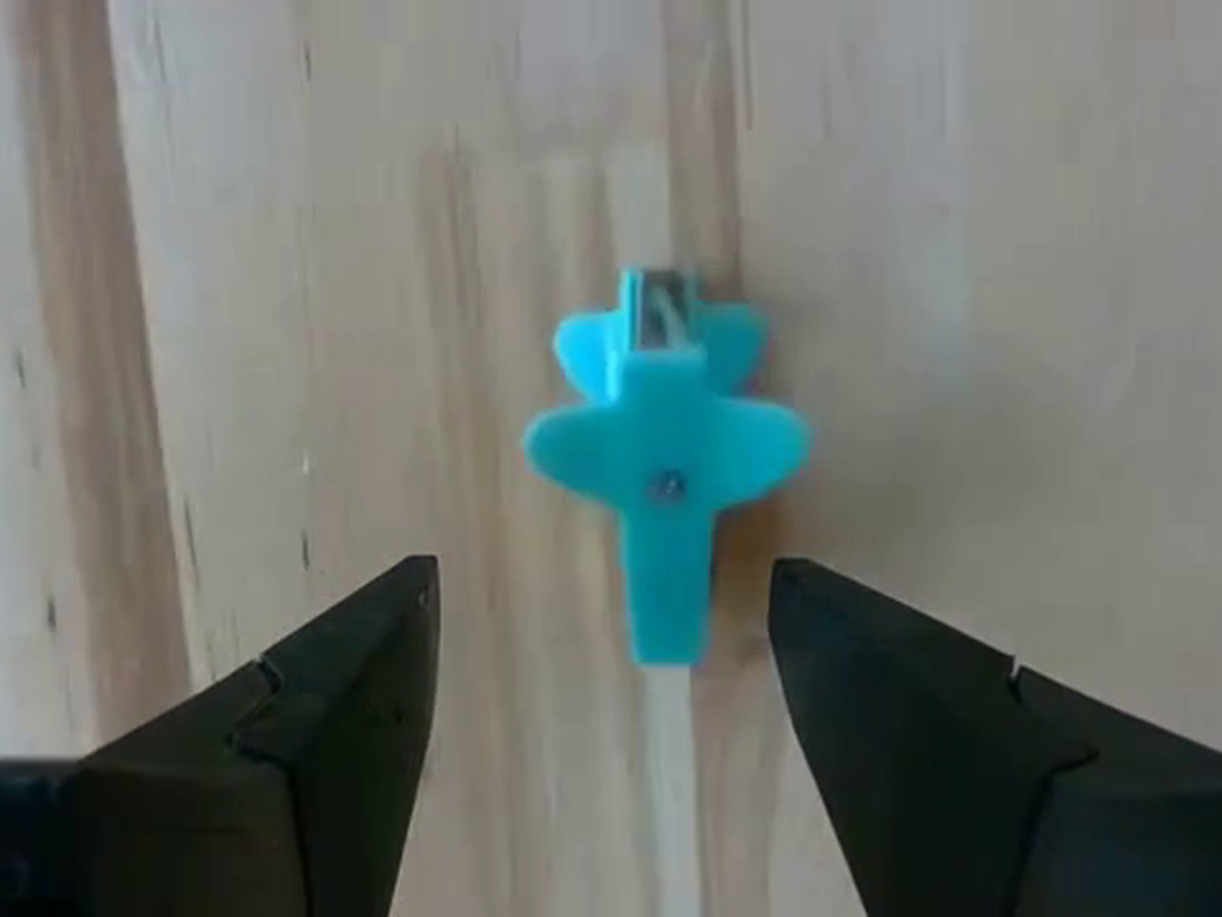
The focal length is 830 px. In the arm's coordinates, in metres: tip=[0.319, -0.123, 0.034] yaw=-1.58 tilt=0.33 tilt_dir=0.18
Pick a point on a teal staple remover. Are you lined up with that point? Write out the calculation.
Teal staple remover: at (665, 472)
Spot straight below the gripper: (601, 570)
Offset right in the image ≈ 0.008 m
Offset up in the image ≈ 0.019 m
Image right, in the arm's axes = (cos(yaw), sin(yaw)) = (cos(-1.58), sin(-1.58)) = (-0.009, -1.000)
Image up, in the arm's axes = (-sin(yaw), cos(yaw)) = (1.000, -0.009)
Move = offset right · image right + offset up · image up = 0.008 · (-0.009, -1.000) + 0.019 · (1.000, -0.009) = (0.019, -0.008) m
Target = tip + move = (0.319, -0.123) + (0.019, -0.008) = (0.338, -0.131) m
Length of the move = √(0.019² + (-0.008)²) = 0.021 m
Lined up (within 0.02 m)? 0.021 ≥ 0.02, so no
